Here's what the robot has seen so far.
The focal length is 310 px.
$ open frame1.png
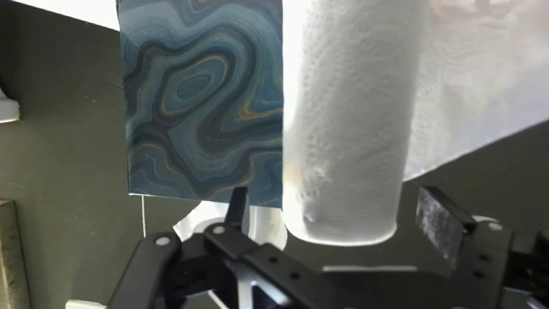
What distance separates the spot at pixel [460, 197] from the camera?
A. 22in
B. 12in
B
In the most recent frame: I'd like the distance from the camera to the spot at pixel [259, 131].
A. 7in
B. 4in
A
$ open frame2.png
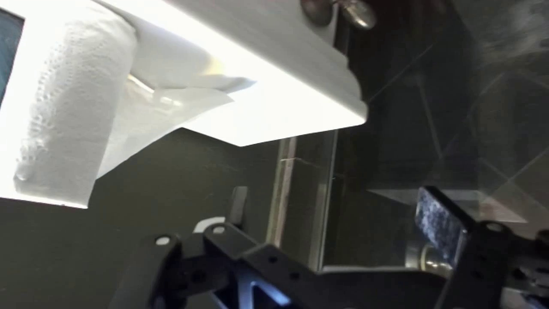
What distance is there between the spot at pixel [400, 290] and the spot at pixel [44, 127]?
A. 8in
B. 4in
A
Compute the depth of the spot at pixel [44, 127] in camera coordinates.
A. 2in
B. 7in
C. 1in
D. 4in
B
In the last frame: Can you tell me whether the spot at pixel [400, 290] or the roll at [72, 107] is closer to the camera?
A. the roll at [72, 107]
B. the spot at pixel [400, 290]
B
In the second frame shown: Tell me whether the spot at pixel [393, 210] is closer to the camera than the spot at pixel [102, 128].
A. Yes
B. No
B
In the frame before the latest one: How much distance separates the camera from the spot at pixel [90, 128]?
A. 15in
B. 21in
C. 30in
A
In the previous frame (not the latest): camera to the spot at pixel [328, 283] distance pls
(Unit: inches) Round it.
3in
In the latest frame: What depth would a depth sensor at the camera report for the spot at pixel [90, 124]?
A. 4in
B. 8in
B
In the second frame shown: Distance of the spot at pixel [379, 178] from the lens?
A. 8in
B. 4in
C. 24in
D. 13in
C
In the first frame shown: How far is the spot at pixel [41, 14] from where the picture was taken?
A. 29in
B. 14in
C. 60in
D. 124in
B
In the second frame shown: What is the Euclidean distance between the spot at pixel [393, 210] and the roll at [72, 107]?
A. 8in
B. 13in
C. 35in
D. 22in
D
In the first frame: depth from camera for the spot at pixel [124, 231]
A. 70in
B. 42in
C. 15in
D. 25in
C
